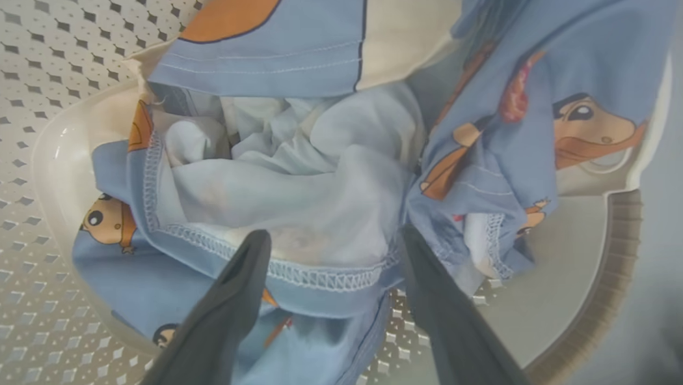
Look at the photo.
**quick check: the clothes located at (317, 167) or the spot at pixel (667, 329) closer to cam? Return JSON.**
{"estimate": "clothes located at (317, 167)"}

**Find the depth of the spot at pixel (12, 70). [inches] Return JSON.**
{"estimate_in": 5.0}

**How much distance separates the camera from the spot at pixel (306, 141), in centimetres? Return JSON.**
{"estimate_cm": 14.5}

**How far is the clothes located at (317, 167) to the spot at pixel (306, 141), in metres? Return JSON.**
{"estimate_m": 0.013}

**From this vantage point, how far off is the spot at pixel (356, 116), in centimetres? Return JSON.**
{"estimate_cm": 13.4}

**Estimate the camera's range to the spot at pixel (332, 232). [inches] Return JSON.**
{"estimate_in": 5.1}

